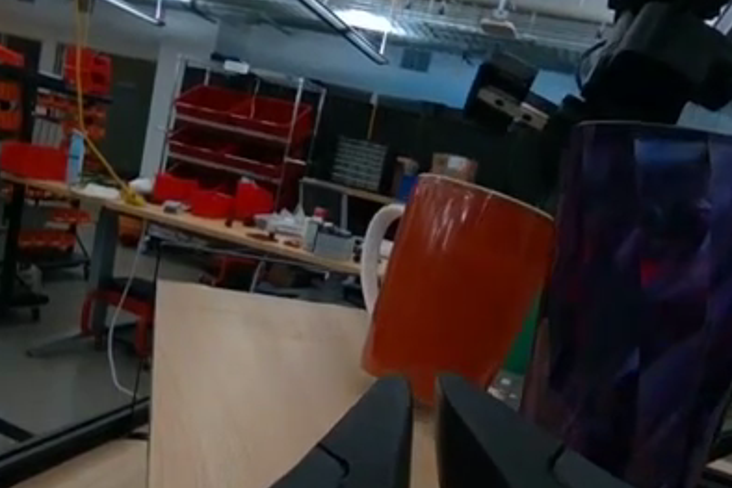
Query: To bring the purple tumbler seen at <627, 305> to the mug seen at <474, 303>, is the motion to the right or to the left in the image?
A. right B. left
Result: B
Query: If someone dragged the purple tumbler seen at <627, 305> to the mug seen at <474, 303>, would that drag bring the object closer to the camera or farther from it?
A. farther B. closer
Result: A
